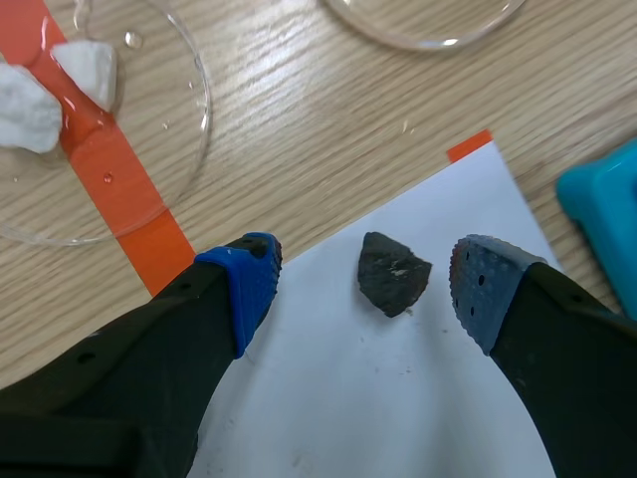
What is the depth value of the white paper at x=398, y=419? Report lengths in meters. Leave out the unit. 0.144
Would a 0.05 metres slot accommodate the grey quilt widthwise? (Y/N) Grey quilt not visible
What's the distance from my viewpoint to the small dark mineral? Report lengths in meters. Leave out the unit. 0.128
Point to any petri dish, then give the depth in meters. x=180, y=149, 0.135 metres
